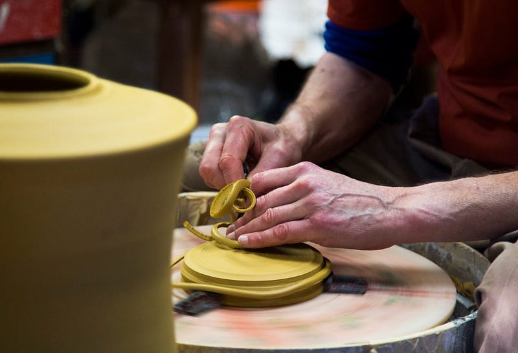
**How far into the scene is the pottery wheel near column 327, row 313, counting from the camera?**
Approximately 38.1in.

